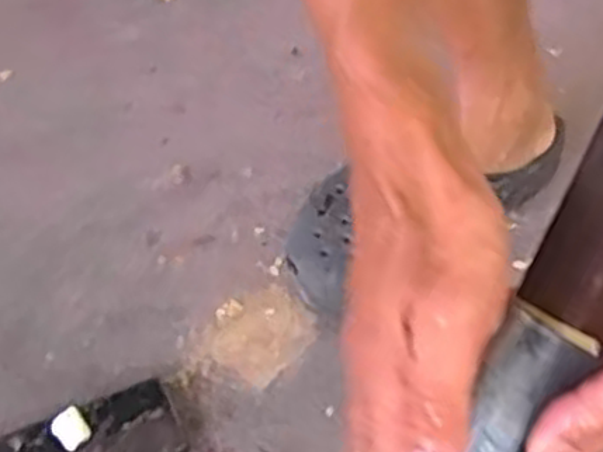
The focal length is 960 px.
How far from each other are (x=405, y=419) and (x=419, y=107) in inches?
4.58

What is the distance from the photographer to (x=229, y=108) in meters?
0.881

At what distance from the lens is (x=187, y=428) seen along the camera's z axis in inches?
27.31

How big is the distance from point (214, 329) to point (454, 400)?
424 millimetres

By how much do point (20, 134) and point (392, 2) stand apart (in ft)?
1.891

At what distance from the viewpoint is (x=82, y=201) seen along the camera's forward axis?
0.811 metres

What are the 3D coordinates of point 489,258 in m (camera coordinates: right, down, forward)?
(0.069, 0.012, 0.345)

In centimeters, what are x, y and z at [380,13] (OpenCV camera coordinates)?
(3.0, -7.9, 35.4)

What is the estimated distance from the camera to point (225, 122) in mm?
871

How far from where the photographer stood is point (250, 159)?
0.844m

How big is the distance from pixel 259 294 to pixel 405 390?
0.419 m

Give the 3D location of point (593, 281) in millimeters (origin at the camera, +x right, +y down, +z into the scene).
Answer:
(118, 22, 376)

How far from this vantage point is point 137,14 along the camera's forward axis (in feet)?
3.144

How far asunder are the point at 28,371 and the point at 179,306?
11.7 cm

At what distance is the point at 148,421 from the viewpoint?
0.683 m

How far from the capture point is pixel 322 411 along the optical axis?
69.9 cm

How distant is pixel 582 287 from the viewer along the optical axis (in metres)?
0.378
